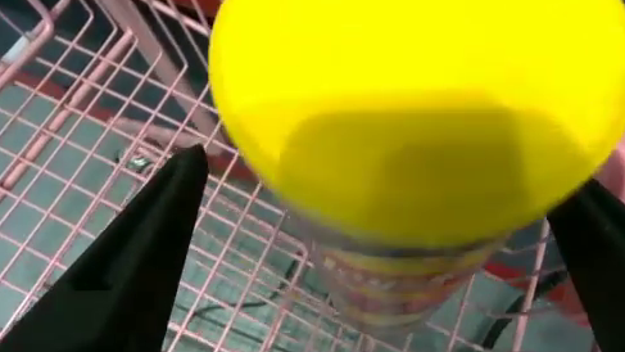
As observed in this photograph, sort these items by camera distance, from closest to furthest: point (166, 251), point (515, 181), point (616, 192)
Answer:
point (515, 181) → point (166, 251) → point (616, 192)

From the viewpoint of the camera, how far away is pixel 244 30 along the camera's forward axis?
0.216ft

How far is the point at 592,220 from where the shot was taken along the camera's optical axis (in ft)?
0.30

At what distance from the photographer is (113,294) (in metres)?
0.08

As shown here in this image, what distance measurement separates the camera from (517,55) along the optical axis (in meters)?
0.06

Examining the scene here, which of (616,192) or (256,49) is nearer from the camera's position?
(256,49)

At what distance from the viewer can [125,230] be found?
95 mm

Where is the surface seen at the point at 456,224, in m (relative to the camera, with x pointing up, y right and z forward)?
(-0.006, 0.019, 0.055)

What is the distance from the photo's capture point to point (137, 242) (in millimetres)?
93

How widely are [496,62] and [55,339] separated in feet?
0.27

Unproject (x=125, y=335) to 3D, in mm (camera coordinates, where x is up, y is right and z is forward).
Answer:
(-30, -34, 80)

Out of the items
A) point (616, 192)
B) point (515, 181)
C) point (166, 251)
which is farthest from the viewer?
point (616, 192)

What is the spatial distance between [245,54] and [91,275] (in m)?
0.06

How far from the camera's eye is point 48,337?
7.2cm

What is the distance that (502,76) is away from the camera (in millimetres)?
58

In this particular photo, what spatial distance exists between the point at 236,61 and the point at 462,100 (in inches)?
1.33

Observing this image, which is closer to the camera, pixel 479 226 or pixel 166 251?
pixel 479 226

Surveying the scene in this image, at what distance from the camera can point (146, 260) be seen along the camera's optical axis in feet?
0.29

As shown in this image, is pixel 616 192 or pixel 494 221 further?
pixel 616 192

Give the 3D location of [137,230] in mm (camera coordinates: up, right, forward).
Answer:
(-12, -38, 96)

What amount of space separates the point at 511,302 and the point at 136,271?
2.843ft
